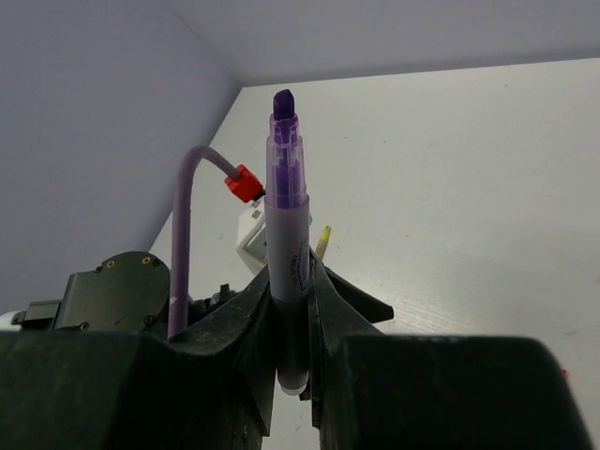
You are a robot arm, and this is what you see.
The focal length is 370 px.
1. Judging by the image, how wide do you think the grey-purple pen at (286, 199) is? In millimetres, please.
11 mm.
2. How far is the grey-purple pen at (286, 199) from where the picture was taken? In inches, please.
3.5 in.
